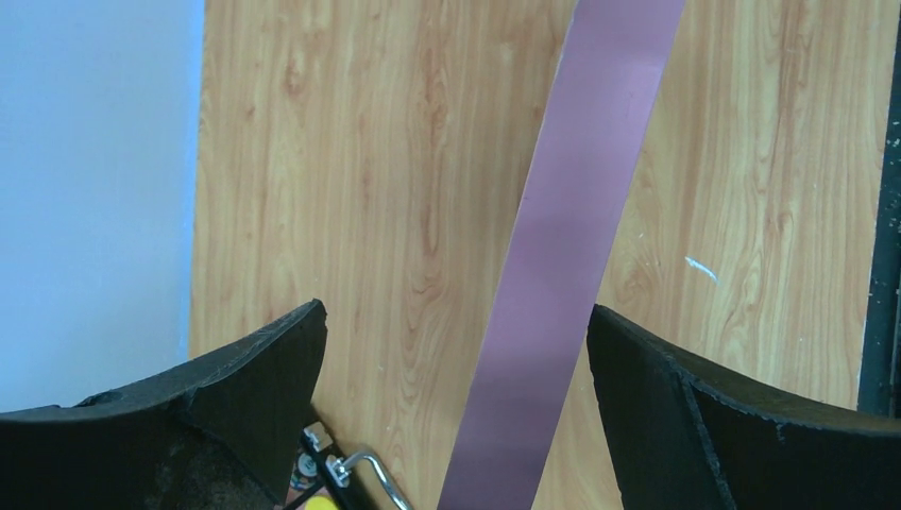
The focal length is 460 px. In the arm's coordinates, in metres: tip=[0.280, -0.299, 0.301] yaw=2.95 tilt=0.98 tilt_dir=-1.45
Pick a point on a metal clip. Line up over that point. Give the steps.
Metal clip: pixel (339, 466)
Spot straight below the gripper: (587, 285)
Offset right in the image ≈ -0.244 m
Offset up in the image ≈ -0.193 m
Image right, in the arm's axes = (cos(yaw), sin(yaw)) = (cos(2.95), sin(2.95)) = (-0.982, 0.190)
Image up, in the arm's axes = (-sin(yaw), cos(yaw)) = (-0.190, -0.982)
Move = offset right × image right + offset up × image up = -0.244 × (-0.982, 0.190) + (-0.193) × (-0.190, -0.982) = (0.276, 0.143) m
Goal = tip + move = (0.280, -0.299) + (0.276, 0.143) = (0.556, -0.156) m
Distance to move = √(0.276² + 0.143²) = 0.311 m
Lined up before moving (within 0.02 m)? 0.311 ≥ 0.02, so no
